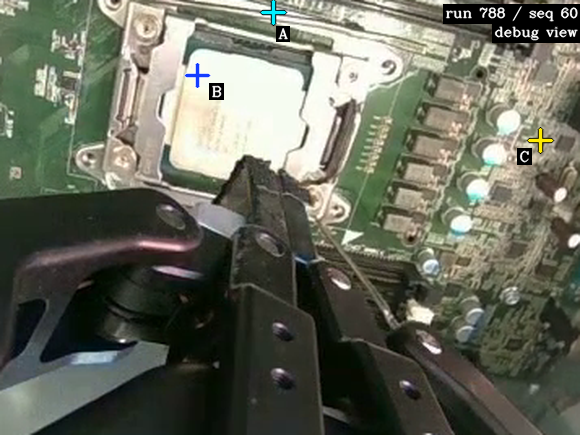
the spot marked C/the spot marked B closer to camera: The spot marked B
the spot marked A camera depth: 21 centimetres
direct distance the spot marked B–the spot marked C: 13 centimetres
